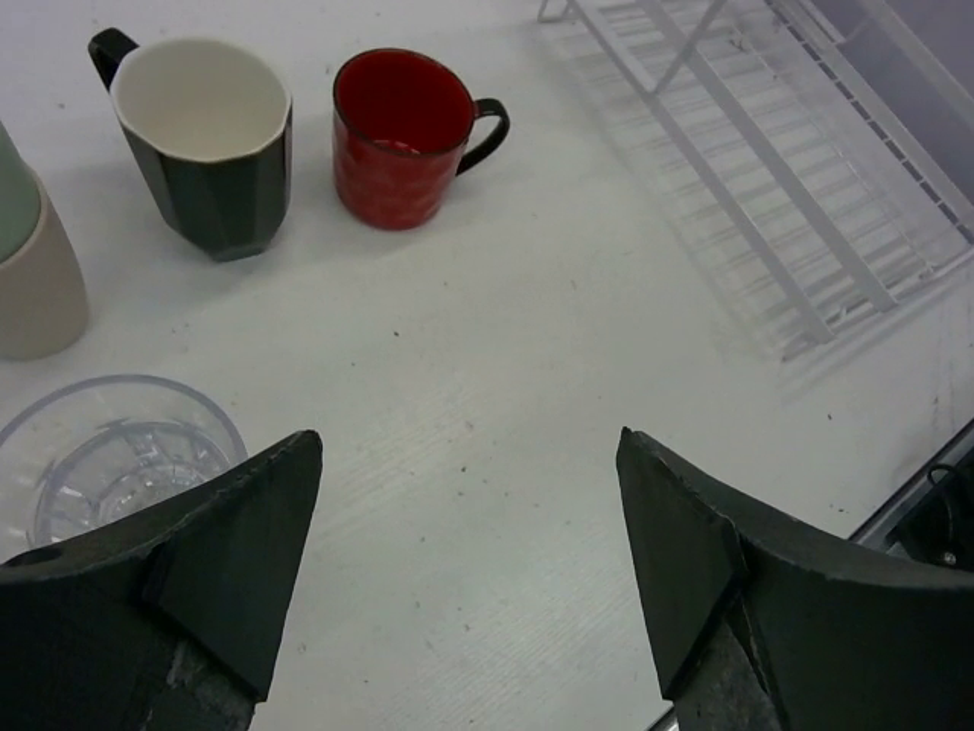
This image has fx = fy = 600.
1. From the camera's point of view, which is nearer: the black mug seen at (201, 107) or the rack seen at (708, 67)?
The black mug.
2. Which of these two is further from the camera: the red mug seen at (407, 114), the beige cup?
The red mug.
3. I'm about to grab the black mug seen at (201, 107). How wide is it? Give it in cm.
8.3 centimetres.
